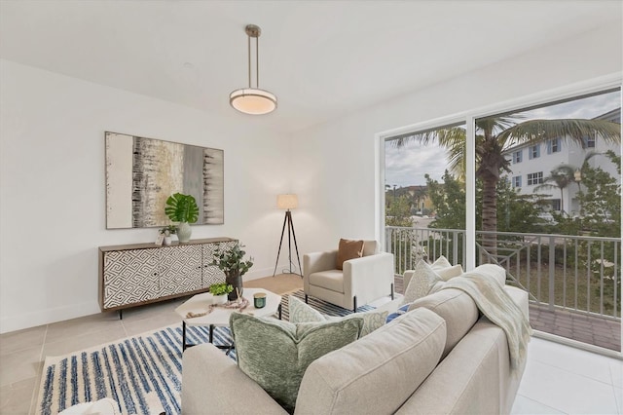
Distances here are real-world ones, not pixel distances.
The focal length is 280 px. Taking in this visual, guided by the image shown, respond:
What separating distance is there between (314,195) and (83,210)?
3.02 metres

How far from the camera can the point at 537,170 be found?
8.67ft

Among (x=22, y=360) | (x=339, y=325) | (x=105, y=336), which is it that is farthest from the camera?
(x=105, y=336)

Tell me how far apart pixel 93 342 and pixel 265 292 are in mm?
1590

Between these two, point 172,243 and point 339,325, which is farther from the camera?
point 172,243

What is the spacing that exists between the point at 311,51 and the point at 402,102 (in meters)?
1.49

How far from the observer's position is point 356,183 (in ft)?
13.2

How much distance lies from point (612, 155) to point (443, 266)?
171cm

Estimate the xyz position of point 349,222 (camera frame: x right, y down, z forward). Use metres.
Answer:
(0.57, 0.22, 4.11)

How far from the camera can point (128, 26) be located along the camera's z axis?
86.5 inches

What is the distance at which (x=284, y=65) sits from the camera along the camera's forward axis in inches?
109

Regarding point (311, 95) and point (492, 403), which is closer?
point (492, 403)

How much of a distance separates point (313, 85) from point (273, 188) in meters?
2.11

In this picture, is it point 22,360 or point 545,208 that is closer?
point 22,360

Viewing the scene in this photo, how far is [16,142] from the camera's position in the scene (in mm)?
2715

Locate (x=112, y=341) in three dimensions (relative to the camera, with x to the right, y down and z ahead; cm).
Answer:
(-175, 118, 246)

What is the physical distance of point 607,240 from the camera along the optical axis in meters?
2.33

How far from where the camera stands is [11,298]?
2.70m

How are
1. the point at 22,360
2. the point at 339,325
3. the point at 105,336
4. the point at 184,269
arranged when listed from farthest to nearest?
the point at 184,269, the point at 105,336, the point at 22,360, the point at 339,325

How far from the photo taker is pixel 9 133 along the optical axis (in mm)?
2688

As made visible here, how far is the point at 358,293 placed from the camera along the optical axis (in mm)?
2943

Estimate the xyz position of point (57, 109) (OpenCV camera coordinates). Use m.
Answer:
(-2.66, -1.03, 2.93)

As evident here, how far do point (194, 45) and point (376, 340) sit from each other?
2.70 metres
